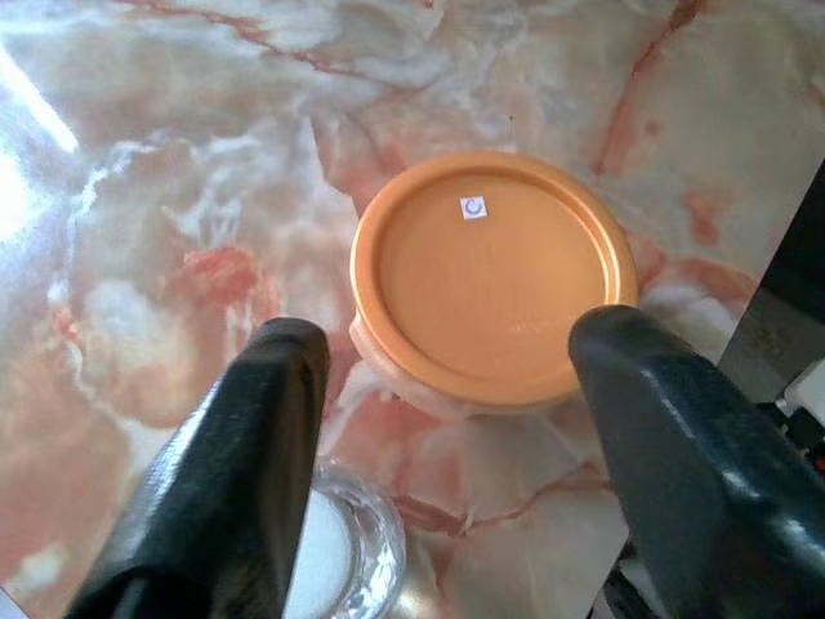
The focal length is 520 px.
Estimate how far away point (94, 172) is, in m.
0.293
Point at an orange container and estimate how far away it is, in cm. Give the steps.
Location: (493, 275)
Endpoints: (351, 285), (637, 285)
Size in pixels = 637 - 351 = 286 px
Physical size ≈ 12.1 cm
Distance from the camera = focal length * physical size / size in pixels = 520 * 12.1 / 286 = 22.0 cm
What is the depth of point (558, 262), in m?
0.230
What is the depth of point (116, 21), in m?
0.344
